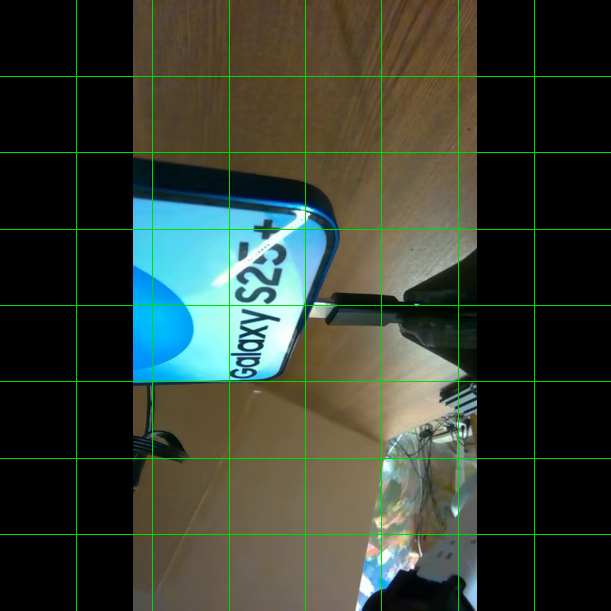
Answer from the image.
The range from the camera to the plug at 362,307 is 0.091m.
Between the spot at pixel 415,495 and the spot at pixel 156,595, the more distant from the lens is the spot at pixel 415,495.
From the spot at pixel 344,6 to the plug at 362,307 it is 0.287m.
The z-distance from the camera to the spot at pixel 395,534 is 2.332m.
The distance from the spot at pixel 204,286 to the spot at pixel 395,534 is 2.934m.
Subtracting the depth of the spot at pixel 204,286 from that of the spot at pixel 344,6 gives 0.178m.
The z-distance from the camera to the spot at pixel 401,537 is 2.330m.
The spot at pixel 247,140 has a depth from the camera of 0.359m.
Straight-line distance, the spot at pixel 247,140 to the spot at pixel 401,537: 2.883m.
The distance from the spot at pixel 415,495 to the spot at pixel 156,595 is 2.453m.
